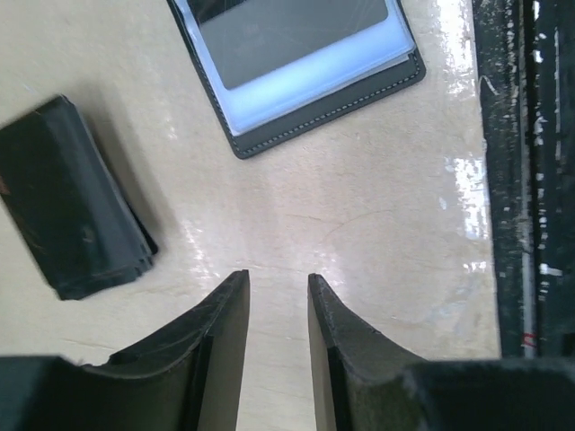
In camera directions, the plain black pouch at <92, 246> must be moved to the card holder at <298, 60> by 4.4 in right, 3.6 in up and 0.8 in back.
The answer for where the black VIP card is vertically in the image relative to the plain black pouch is up.
Carrying the plain black pouch to the black VIP card means a horizontal move to the right in the frame.
